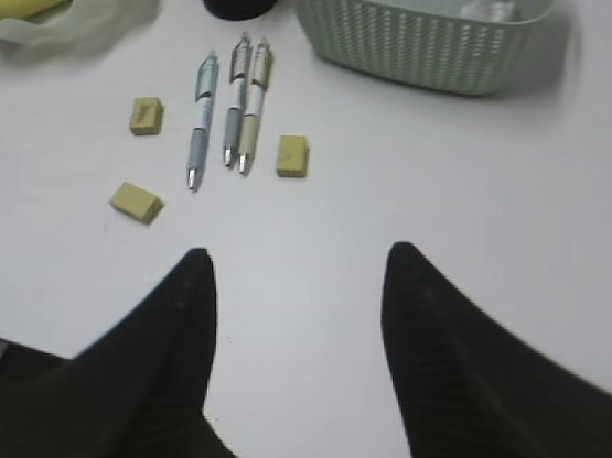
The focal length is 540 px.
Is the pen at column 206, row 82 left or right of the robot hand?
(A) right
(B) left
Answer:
(B)
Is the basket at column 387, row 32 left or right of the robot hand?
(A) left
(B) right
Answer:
(B)
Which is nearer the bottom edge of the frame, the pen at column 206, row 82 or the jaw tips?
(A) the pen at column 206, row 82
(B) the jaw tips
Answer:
(B)
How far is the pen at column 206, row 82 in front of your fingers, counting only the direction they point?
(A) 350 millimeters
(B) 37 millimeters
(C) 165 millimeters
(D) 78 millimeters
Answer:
(A)
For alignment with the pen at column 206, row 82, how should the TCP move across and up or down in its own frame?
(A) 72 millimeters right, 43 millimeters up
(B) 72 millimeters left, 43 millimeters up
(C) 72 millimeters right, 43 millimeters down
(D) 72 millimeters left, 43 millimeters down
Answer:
(D)
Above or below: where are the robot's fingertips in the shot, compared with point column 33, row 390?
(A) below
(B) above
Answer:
(B)
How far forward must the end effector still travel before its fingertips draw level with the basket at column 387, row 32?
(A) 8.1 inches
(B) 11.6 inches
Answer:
(B)
